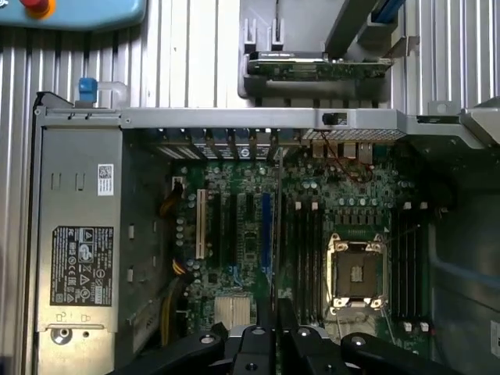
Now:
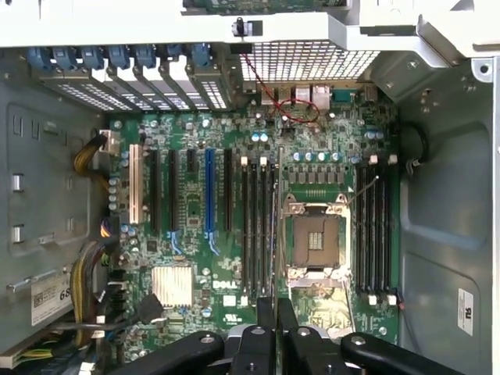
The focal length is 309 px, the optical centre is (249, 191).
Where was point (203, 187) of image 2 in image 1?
[259, 226]
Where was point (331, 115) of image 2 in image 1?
[371, 167]
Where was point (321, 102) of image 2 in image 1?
[365, 158]
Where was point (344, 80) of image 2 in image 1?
[385, 141]
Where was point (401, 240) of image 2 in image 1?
[430, 274]
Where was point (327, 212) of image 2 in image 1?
[367, 249]
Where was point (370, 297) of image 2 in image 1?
[406, 324]
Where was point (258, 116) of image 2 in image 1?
[309, 166]
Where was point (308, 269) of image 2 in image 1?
[350, 299]
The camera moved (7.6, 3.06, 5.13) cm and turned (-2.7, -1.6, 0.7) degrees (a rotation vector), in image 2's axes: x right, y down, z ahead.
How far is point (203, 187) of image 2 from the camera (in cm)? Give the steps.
In image 1: (259, 226)
Lens distortion: small
Corrected for the turn = (259, 226) rotated by (2.7, 1.6, -0.7) degrees = (268, 211)
Disparity in x = 268 - 203 = 65 px
Pixels from centre = 268 - 249 = 19 px
Depth = (focal length × move right - pixels from centre × move ahead) / disparity = (309 × 7.6 - 19 × 5.13) / 65 = (2348.4 - 97.47) / 65 = 2250.93 / 65 = 34.6 cm
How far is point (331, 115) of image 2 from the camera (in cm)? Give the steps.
In image 1: (371, 167)
Lens distortion: small
Corrected for the turn = (371, 167) rotated by (2.7, 1.6, -0.7) degrees = (381, 150)
Disparity in x = 381 - 331 = 50 px
Pixels from centre = 381 - 249 = 132 px
Depth = (focal length × move right - pixels from centre × move ahead) / disparity = (309 × 7.6 - 132 × 5.13) / 50 = (2348.4 - 677.16) / 50 = 1671.24 / 50 = 33.4 cm
